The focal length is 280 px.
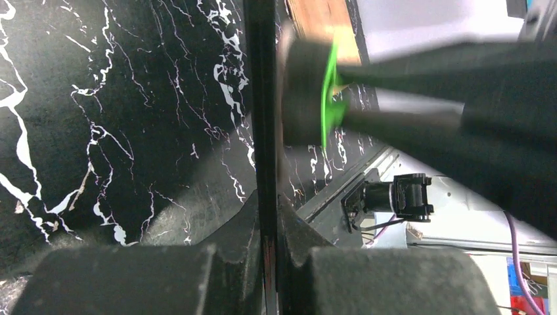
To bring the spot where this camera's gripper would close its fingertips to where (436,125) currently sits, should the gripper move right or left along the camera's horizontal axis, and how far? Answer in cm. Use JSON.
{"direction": "right", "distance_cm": 5.1}

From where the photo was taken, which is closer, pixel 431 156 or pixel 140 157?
pixel 431 156

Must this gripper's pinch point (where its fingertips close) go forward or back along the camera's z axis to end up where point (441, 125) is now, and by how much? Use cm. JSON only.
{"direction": "back", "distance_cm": 6.6}

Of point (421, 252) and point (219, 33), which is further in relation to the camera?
point (219, 33)

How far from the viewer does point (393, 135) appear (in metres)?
0.092

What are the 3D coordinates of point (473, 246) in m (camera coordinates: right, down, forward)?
(0.551, 0.237, 0.771)

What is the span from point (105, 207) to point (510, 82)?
0.245 m

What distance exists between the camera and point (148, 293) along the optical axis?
0.030m

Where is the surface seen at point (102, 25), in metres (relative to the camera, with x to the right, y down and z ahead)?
(-0.138, -0.109, 0.227)

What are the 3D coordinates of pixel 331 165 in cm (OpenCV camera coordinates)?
(10.4, 0.8, 51.0)

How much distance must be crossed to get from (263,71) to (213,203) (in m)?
0.256

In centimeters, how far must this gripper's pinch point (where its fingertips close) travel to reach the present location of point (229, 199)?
17.5

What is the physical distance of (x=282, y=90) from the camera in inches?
3.05

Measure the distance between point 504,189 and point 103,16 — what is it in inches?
11.06

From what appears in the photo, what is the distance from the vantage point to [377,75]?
0.092m

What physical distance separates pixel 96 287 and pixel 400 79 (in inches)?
3.56

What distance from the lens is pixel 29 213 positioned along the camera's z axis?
18.2 cm

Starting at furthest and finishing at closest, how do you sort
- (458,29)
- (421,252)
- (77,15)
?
(458,29), (77,15), (421,252)

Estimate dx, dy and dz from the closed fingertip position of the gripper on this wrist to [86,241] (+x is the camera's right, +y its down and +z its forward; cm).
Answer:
(-13.4, 4.2, 5.5)

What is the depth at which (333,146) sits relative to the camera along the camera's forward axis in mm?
523

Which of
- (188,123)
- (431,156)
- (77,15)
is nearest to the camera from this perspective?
(431,156)

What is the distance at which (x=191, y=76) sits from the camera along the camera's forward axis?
0.290 meters

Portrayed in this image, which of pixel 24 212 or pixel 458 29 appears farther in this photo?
pixel 458 29

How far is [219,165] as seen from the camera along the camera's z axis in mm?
309

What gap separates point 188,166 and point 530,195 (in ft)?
0.836

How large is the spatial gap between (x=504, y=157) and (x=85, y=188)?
0.241 meters

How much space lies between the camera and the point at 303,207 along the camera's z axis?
1.408 feet
